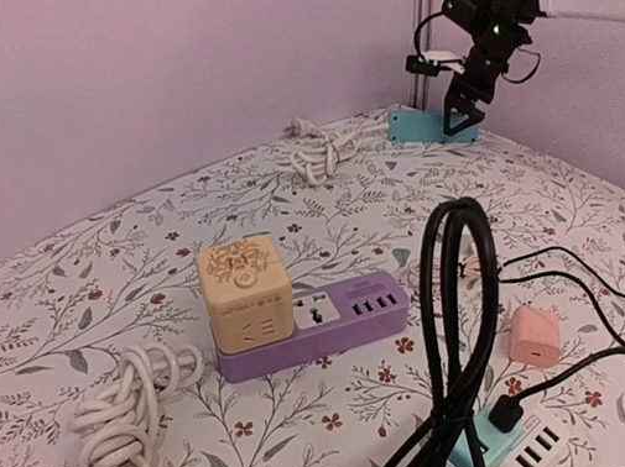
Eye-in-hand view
compared to the white power strip at (530, 462), is the purple power strip at (365, 309) farther from or closer to the camera? Return JSON.
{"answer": "farther"}
is the yellow cube at (246, 287) less than 4 inches across
Return JSON.
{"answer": true}
The purple power strip at (365, 309) is the destination. Which way should the white power strip at (530, 462) be pushed: left or right? Return JSON.
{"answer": "left"}
The purple power strip at (365, 309) doesn't move. Which way, right or left, does the yellow cube at (246, 287) need to travel in the image to reach it? Return JSON.
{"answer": "right"}
right or left: where does the purple power strip at (365, 309) have to go to get to the black plug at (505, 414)? Return JSON.
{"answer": "right"}
Answer farther or closer: relative to the camera, which way must the purple power strip at (365, 309) move to reach the black plug? Return JSON.
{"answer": "closer"}
Assuming the black plug stays put, should the purple power strip at (365, 309) be carried down or up in the picture to reach it? Return JSON.
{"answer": "down"}
